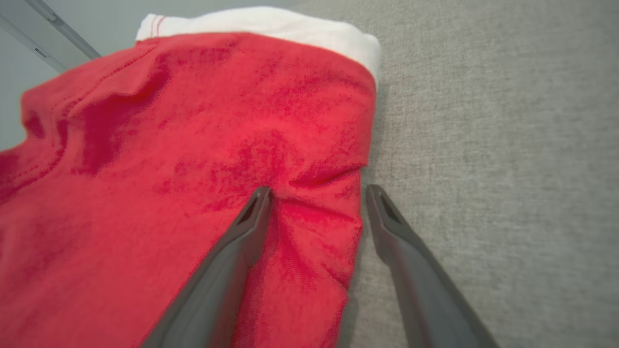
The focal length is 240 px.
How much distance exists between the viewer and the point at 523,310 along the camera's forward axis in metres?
0.063

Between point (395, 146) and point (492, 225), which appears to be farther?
point (395, 146)

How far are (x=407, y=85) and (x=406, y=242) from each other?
80 millimetres

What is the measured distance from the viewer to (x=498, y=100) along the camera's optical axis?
0.095 m

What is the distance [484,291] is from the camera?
68 millimetres

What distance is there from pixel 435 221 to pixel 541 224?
29 millimetres

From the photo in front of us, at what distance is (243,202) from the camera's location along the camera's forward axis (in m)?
0.103

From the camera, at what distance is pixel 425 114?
104mm

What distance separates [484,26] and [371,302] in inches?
5.62

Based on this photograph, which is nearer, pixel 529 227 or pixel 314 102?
pixel 529 227

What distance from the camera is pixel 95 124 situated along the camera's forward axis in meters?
0.111

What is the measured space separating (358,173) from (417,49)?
3.29 inches

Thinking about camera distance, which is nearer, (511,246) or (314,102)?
(511,246)

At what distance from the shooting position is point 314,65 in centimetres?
9.6

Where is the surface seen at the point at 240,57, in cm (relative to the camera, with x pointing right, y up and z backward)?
(-3.1, 5.2, -10.5)

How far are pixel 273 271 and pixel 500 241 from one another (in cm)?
7.5

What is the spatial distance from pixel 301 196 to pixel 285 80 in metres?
0.049

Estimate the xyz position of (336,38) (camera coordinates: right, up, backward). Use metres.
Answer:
(0.011, 0.056, -0.099)

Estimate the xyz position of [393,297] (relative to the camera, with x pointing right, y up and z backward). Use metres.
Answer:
(0.027, -0.039, -0.076)

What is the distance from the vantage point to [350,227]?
8.7cm

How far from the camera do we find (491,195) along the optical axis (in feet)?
0.259
